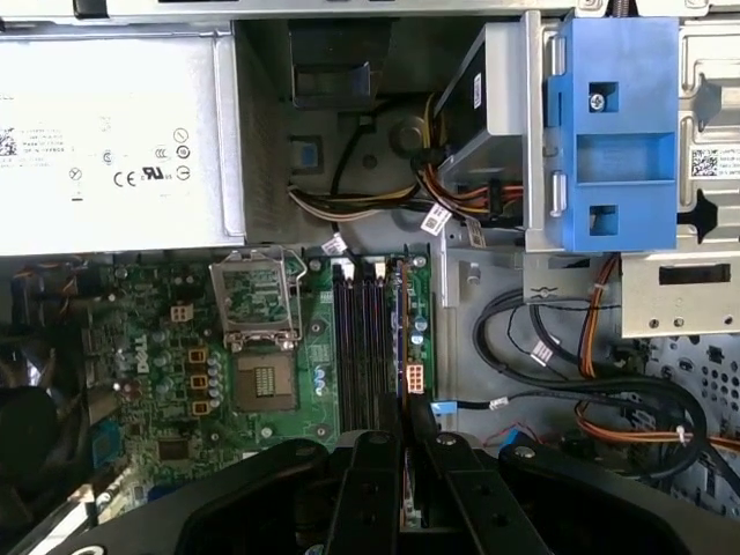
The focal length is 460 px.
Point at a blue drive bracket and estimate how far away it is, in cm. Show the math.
Pixel: (613, 97)
Opposite edges: (546, 135), (676, 135)
Apparent size = 676 - 546 = 130 px
Actual size: about 4.5 cm
Distance = focal length * actual size / apparent size = 460 * 4.5 / 130 = 15.9 cm
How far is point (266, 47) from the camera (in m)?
0.192
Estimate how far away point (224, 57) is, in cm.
16.4
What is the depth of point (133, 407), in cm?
31.7
